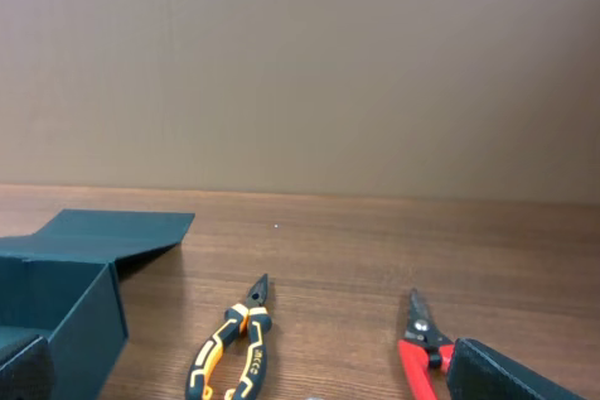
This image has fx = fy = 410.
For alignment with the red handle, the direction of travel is right.
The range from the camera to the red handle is 32 cm.
